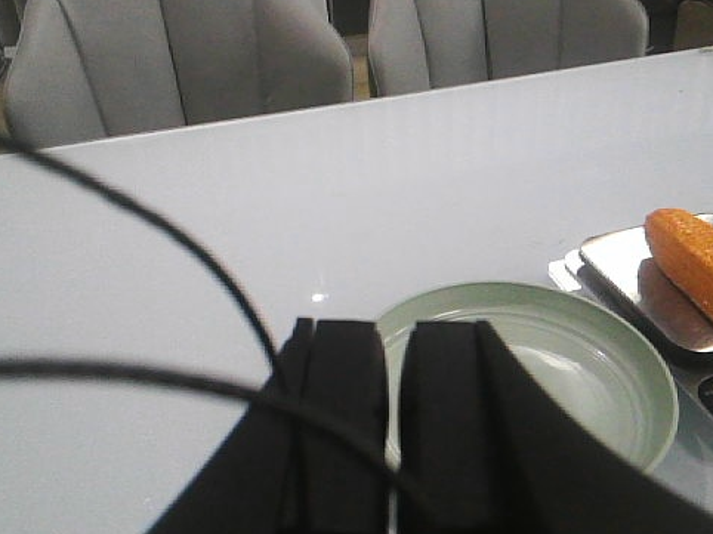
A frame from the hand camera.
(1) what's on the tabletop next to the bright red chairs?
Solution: The chairs are grey, not red; there's a plate and an orange item on the table.
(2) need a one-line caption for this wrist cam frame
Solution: A dark gripper over a pale green plate on a white table, with an orange item at the right and grey chairs behind.
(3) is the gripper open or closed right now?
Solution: It's almost closed, with just a narrow gap between the fingers.
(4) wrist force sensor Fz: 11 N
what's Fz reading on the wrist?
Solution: 11 N
(5) Can you tell if pixel (543, 431) is more than 20 centimeters away from the camera?
Solution: no
